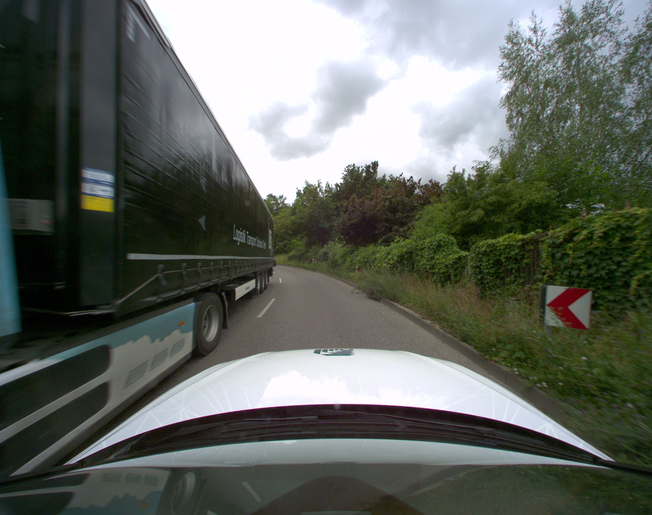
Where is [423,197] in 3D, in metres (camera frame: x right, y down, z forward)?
(5.26, -3.30, 13.80)

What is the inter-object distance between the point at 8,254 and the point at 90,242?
0.52 metres

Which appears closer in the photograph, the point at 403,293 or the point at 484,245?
the point at 484,245

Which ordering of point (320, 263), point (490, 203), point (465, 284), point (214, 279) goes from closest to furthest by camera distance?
1. point (214, 279)
2. point (465, 284)
3. point (490, 203)
4. point (320, 263)

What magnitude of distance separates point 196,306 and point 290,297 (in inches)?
259

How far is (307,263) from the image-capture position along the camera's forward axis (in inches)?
1110

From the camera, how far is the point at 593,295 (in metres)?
3.17

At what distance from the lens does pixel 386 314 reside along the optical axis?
257 inches

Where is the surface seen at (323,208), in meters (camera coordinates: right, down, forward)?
(-0.98, -6.13, 32.14)

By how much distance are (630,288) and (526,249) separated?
1.65 meters

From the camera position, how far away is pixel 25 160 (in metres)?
1.45

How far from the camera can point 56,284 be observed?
1629 millimetres

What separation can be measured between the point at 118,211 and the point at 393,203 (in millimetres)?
11742

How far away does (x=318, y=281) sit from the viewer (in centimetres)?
1610

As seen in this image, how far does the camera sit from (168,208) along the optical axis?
2689 mm

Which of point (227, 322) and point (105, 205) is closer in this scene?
point (105, 205)

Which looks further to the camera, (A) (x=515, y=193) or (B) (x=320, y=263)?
(B) (x=320, y=263)

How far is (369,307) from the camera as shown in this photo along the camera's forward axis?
7423 millimetres

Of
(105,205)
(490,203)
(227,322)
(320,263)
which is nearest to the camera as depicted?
(105,205)

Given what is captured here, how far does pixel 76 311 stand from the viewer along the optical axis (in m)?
1.77

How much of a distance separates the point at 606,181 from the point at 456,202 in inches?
261

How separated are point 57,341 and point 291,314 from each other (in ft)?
16.9

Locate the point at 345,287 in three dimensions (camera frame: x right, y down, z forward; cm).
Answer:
(75, 157, 1239)
